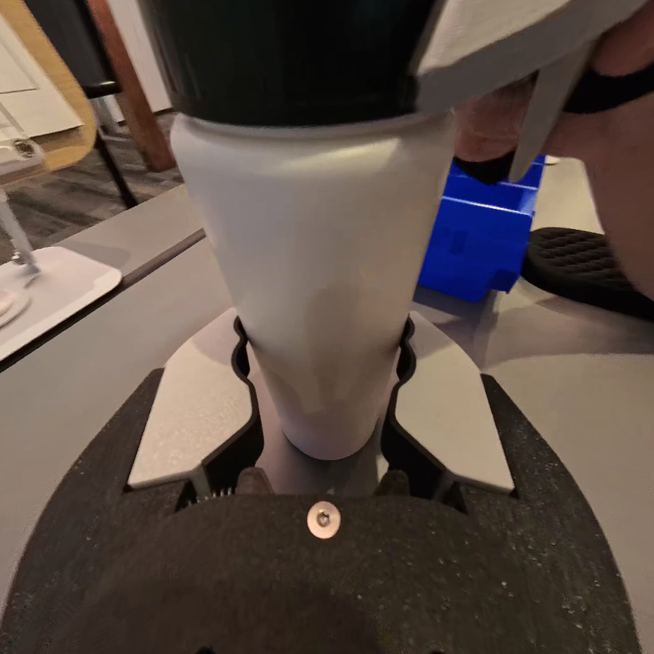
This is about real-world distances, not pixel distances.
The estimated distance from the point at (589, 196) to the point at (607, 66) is 0.530 metres.
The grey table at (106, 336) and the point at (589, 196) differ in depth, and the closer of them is the grey table at (106, 336).
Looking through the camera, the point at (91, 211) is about 2.077 metres away.
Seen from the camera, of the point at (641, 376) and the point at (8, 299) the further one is the point at (8, 299).
